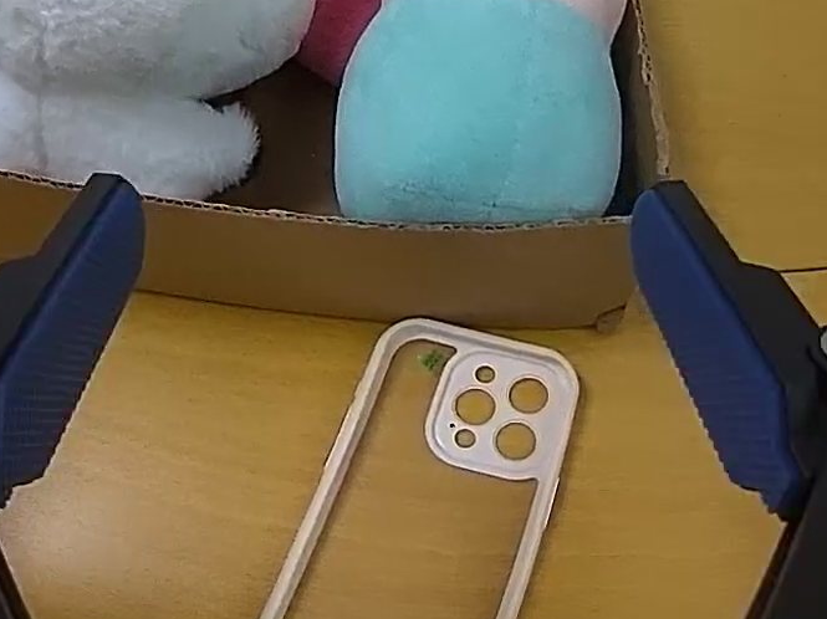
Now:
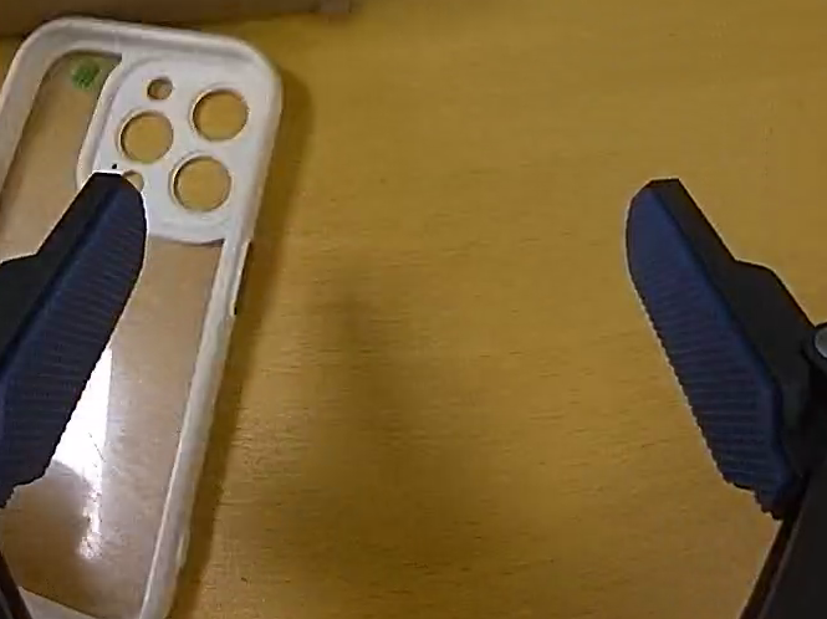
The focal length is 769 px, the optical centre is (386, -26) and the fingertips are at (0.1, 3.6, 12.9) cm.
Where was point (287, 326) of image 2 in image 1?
[574, 534]
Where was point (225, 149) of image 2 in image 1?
[532, 419]
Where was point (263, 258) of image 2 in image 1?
[560, 493]
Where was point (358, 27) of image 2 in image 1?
[618, 341]
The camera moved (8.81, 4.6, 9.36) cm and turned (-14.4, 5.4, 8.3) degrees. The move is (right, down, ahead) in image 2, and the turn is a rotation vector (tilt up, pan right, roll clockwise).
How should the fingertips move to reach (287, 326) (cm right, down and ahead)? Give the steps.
In image 1: (574, 534)
Lens distortion: too large to triangulate
Depth ≈ 16.0 cm
Right of the camera ≈ -2.2 cm
Down from the camera ≈ 8.0 cm
Offset = (right, down, depth) - fingertips = (-2.2, 8.0, 16.0) - (0.1, 3.6, 12.9) = (-2.3, 4.4, 3.1) cm
Between the fingers? no
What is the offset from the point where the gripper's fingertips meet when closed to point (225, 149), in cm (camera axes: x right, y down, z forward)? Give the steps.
In image 1: (532, 419)
Lens distortion: too large to triangulate
Depth ≈ 18.6 cm
Right of the camera ≈ -4.0 cm
Down from the camera ≈ 4.4 cm
Offset = (right, down, depth) - fingertips = (-4.0, 4.4, 18.6) - (0.1, 3.6, 12.9) = (-4.1, 0.8, 5.7) cm
Between the fingers? no
